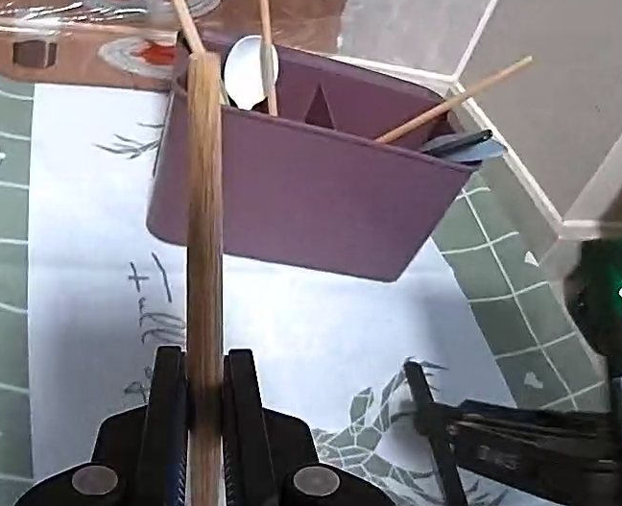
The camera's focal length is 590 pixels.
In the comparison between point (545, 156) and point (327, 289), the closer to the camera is point (327, 289).
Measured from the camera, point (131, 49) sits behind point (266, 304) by 6cm.
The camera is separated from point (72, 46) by 40cm.
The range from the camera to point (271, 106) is 35cm.
